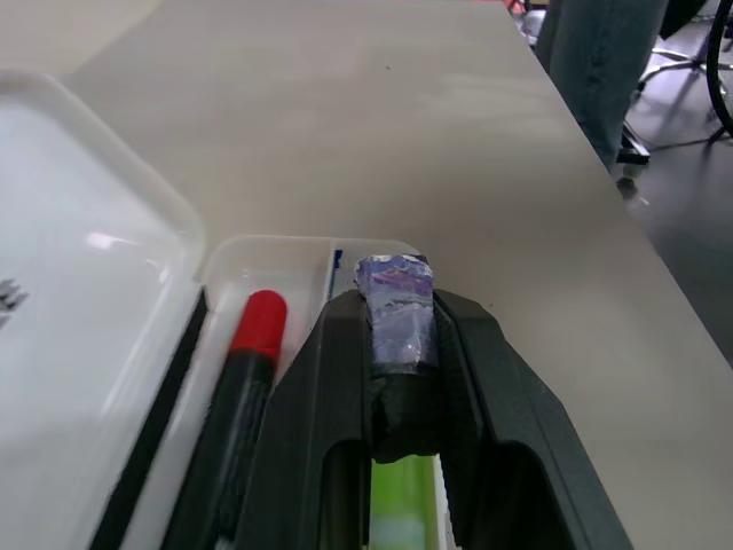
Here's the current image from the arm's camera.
Is it the spot at pixel column 99, row 479 or the spot at pixel column 549, row 83 that's closer to the camera? Tell me briefly.
The spot at pixel column 99, row 479, I think.
Looking from the camera, how much further away is the spot at pixel column 465, row 131 than the spot at pixel column 511, row 385 (cm)? Answer in a sentence.
The spot at pixel column 465, row 131 is farther by 22.6 centimeters.
What distance is the spot at pixel column 553, row 403 from the camera at (cm)? Tell me briefly.
6.5 centimeters or so.
What's the camera depth reading for the spot at pixel column 553, row 155 (cm)? Answer in a sentence.
I'd say 27.5 centimeters.
What's the distance from my viewpoint to the spot at pixel column 399, row 339 (cm)? Tell me briefly.
7.9 centimeters or so.
